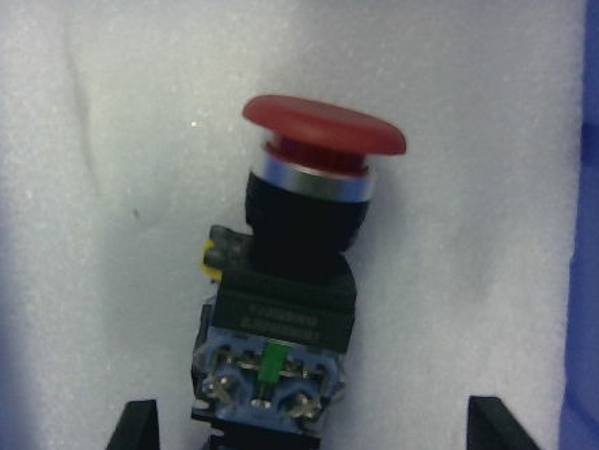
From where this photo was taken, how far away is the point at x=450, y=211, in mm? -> By my estimate, the point at x=450, y=211 is 176 mm from the camera.
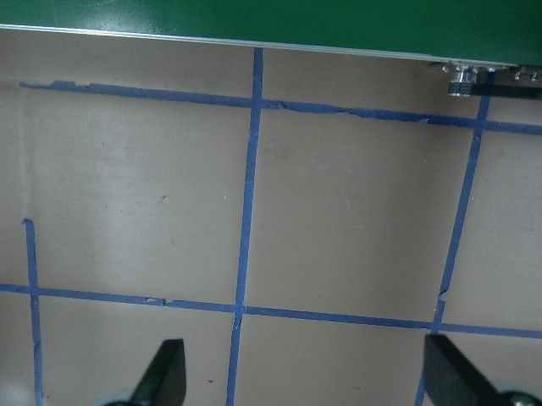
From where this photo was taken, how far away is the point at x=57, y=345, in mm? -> By my estimate, the point at x=57, y=345 is 488 mm from the camera.
